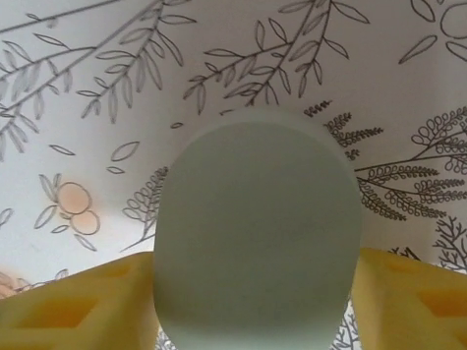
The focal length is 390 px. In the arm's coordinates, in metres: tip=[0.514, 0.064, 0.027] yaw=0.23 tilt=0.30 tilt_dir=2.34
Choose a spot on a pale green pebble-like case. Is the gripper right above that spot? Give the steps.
Pale green pebble-like case: pixel (258, 230)
Going straight down, the gripper lands at: (257, 267)
Gap right in the image ≈ 0.001 m
Gap up in the image ≈ 0.014 m
Image right, in the arm's axes = (cos(yaw), sin(yaw)) = (cos(0.23), sin(0.23)) = (0.974, 0.228)
Image up, in the arm's axes = (-sin(yaw), cos(yaw)) = (-0.228, 0.974)
Move = gap right * image right + gap up * image up = 0.001 * (0.974, 0.228) + 0.014 * (-0.228, 0.974) = (-0.002, 0.014) m
Target = tip + move = (0.514, 0.064) + (-0.002, 0.014) = (0.512, 0.078) m
Distance to move = sqrt((-0.002)^2 + 0.014^2) = 0.014 m
Lined up (within 0.02 m)? 0.014 < 0.02, so yes
